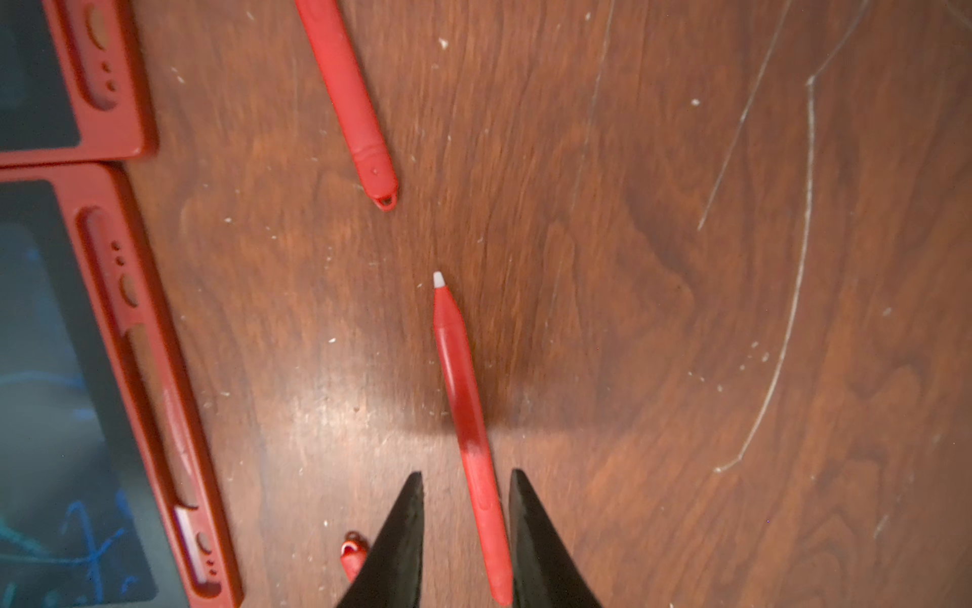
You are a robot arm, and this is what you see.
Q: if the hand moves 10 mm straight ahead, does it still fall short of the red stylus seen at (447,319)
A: yes
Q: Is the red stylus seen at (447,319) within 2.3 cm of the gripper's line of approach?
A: no
